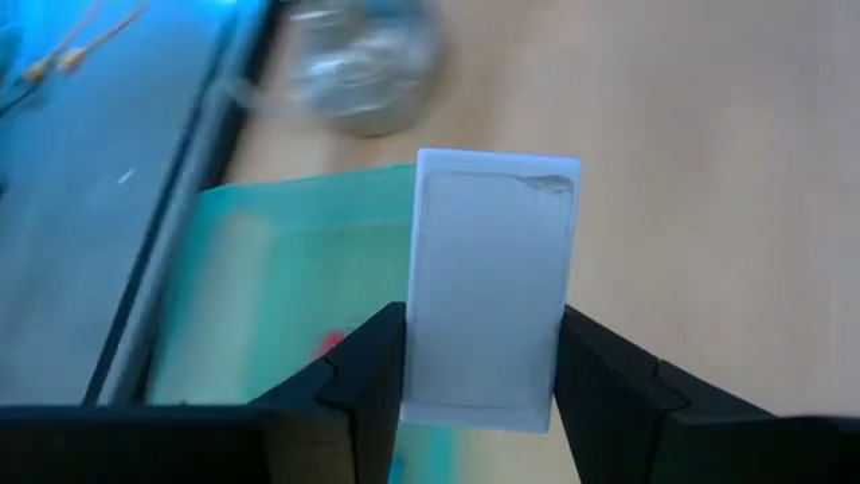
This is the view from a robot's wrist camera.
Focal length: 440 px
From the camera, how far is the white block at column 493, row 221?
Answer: 9.1 cm
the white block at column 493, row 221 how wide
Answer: 3.3 cm
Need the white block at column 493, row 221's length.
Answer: 6.0 cm
